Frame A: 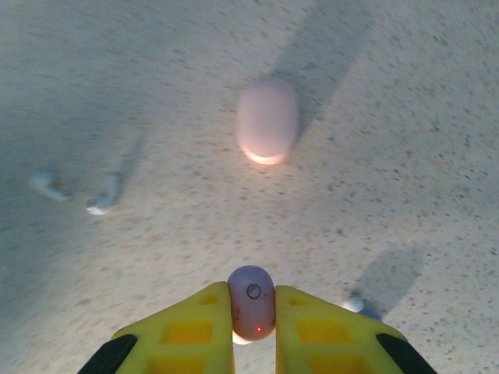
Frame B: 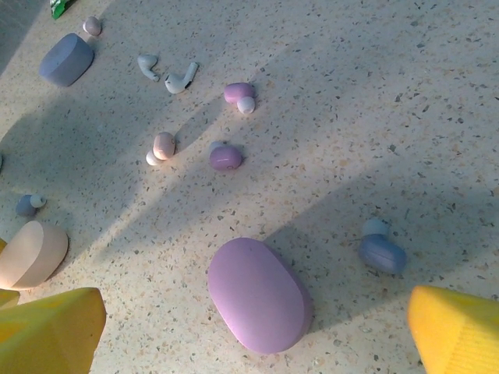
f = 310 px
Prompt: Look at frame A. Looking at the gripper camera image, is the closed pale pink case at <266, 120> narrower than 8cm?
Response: yes

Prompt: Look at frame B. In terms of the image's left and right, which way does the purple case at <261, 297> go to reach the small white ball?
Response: right

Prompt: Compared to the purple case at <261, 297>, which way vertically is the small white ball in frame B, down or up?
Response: up

